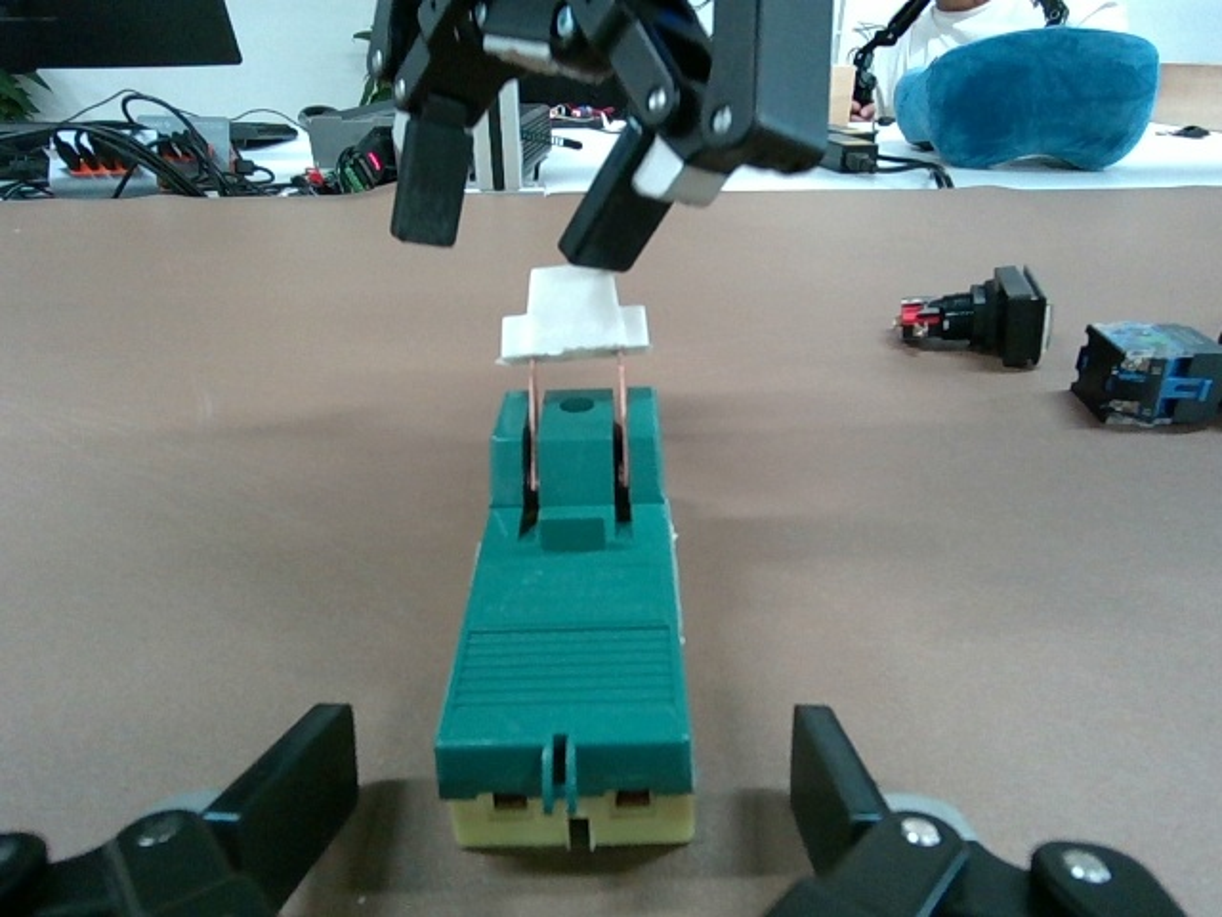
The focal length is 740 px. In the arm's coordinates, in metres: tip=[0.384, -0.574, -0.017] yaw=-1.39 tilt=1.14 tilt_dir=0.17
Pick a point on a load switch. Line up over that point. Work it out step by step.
Load switch: pixel (564, 631)
Where the gripper would land: (570, 746)
Gap right in the image ≈ 0.001 m
Gap up in the image ≈ -0.005 m (measured parallel to the ground, though from here the point appears above the landing spot)
Image right, in the arm's axes = (cos(yaw), sin(yaw)) = (cos(-1.39), sin(-1.39)) = (0.180, -0.984)
Image up, in the arm's axes = (-sin(yaw), cos(yaw)) = (0.984, 0.180)
Move = gap right × image right + gap up × image up = 0.001 × (0.180, -0.984) + (-0.005) × (0.984, 0.180) = (-0.005, -0.002) m
Goal = tip + move = (0.384, -0.574) + (-0.005, -0.002) = (0.379, -0.576) m
Length of the move = √((-0.005)² + (-0.002)²) = 0.005 m
Lined up before the move (within 0.02 m)? 0.005 < 0.02, so yes
